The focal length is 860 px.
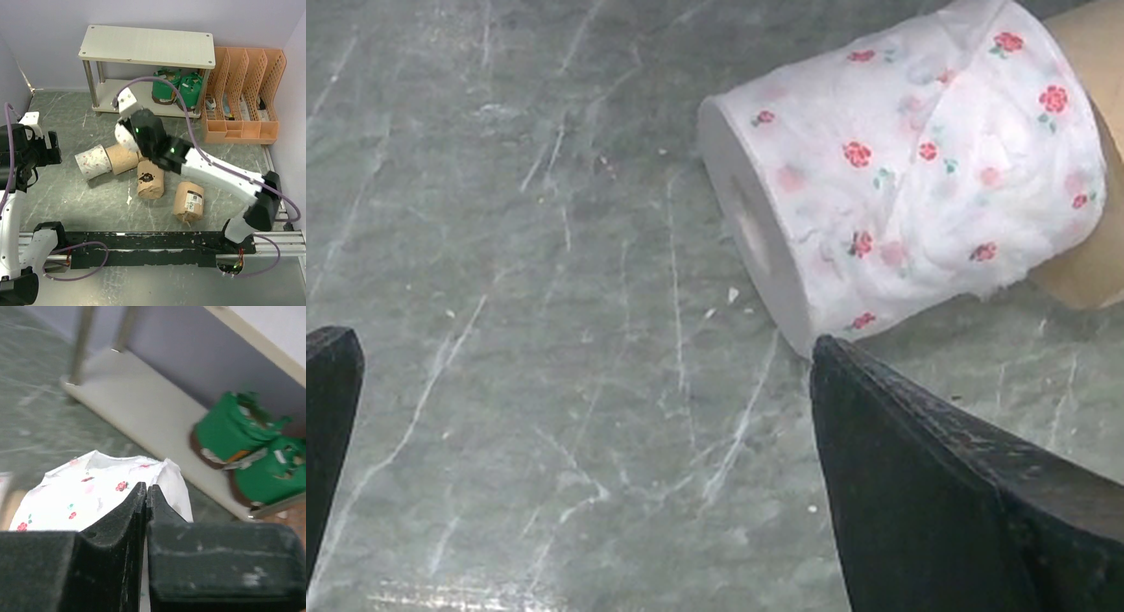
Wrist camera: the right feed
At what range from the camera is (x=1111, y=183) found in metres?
0.313

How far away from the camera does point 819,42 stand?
15.47 inches

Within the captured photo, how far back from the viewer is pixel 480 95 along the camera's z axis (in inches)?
14.60

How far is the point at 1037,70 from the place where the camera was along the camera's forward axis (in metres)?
0.296

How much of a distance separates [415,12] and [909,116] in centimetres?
22.4

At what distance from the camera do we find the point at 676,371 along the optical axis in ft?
1.265

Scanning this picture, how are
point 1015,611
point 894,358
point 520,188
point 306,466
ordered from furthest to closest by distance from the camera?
1. point 894,358
2. point 520,188
3. point 306,466
4. point 1015,611

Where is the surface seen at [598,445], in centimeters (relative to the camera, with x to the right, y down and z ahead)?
(-5.2, 6.2, 38.1)

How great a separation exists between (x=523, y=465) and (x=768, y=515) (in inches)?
4.37

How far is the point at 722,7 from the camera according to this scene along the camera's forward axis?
0.386 metres

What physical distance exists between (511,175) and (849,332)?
16.4cm

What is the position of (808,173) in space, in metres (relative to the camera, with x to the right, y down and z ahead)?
(0.031, -0.045, 0.288)

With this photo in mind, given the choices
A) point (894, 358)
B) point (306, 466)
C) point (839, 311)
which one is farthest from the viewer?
point (894, 358)

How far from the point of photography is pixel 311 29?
359mm

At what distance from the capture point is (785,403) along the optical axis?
393 millimetres

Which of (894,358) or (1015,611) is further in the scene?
(894,358)

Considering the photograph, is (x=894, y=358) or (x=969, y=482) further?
(x=894, y=358)

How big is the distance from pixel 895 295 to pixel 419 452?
0.214 m

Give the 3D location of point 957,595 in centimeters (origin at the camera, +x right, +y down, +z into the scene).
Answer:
(2.5, 3.0, 9.3)

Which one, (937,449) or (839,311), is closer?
(937,449)

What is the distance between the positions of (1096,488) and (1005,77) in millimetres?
235

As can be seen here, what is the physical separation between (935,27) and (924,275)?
0.291ft

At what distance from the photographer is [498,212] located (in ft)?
1.224
